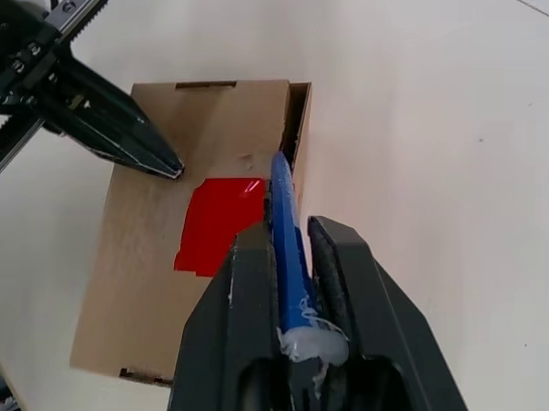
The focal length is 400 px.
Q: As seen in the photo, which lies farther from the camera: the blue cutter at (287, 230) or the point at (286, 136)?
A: point at (286, 136)
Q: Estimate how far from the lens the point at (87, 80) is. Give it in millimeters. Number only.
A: 174
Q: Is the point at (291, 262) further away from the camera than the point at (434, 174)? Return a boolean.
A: false
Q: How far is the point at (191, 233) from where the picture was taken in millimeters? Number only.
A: 168
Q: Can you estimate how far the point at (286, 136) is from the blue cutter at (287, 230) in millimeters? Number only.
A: 100
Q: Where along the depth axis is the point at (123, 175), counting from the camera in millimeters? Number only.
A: 186
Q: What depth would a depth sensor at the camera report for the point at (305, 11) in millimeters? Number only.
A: 275
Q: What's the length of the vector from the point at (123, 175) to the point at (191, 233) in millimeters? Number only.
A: 48
